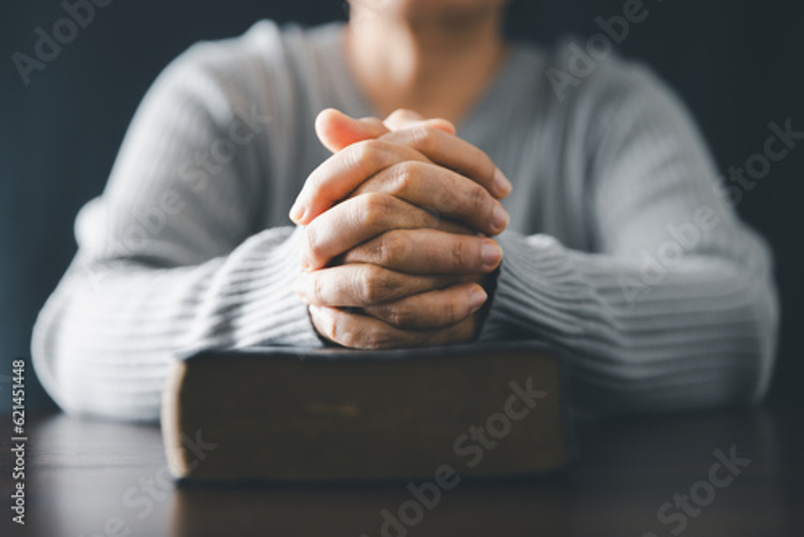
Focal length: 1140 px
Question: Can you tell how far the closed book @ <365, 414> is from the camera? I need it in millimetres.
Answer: Somewhere near 490 mm.

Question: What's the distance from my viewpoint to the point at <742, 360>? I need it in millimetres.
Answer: 692 mm from the camera.

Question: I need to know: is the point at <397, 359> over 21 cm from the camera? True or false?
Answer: True.

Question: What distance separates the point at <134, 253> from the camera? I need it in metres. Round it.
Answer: Approximately 0.72 m.

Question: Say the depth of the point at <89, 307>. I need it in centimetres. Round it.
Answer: I'd say 68 cm.

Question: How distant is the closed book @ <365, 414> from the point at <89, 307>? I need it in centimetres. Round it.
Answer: ~26 cm

